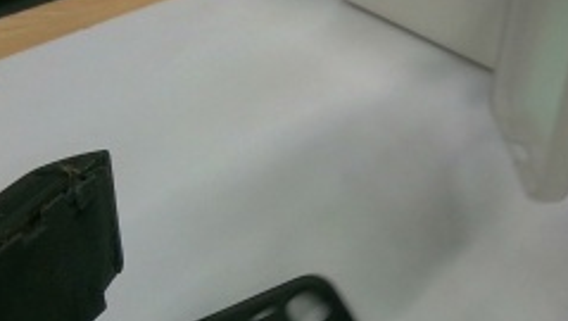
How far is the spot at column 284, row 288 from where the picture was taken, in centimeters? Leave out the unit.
21.9

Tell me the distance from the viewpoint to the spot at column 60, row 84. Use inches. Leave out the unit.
13.6

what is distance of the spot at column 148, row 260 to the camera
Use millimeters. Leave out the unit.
245

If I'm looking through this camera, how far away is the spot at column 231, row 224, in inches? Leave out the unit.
10.2

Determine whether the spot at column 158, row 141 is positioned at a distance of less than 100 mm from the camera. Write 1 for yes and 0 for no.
0

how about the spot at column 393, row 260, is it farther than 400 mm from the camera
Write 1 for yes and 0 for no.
0

